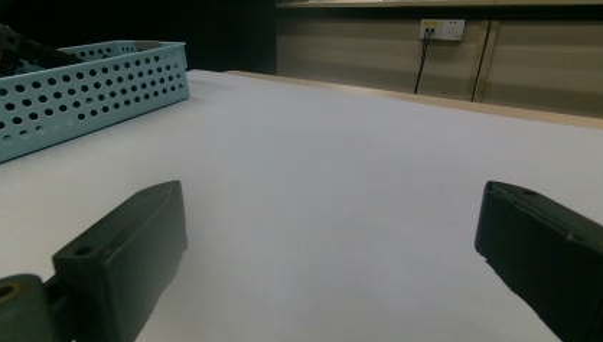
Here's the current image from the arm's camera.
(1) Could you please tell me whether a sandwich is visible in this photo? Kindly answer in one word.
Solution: No
(2) What is the distance between the camera and the socket at column 443, row 28? (Unit: inches)
Solution: 50.1in.
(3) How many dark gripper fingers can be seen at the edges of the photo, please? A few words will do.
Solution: Two gripper fingers
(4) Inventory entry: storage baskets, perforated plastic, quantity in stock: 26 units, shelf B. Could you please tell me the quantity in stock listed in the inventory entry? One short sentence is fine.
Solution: The quantity in stock is 26 units.
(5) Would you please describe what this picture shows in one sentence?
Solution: A white tabletop is seen between two dark gripper fingers, with a light blue perforated basket at the left and a power outlet with a cord on the wall behind.
